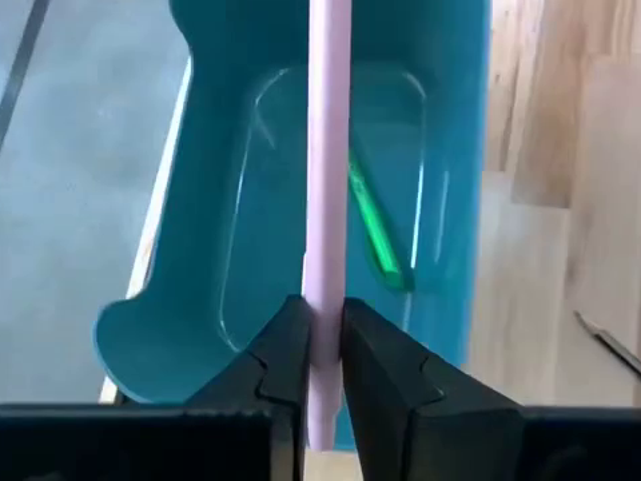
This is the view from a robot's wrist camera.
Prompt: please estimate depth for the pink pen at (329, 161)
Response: 9.9 cm

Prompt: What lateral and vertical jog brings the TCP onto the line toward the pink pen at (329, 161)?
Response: Left: 0.2 cm, up: 3.9 cm

